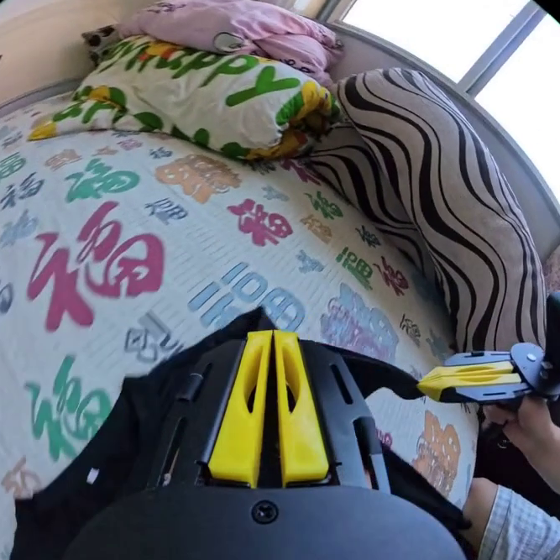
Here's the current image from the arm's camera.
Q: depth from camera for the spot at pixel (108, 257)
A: 331 mm
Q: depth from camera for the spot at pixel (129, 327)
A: 282 mm
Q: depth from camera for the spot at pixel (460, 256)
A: 492 mm
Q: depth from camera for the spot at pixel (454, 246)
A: 498 mm
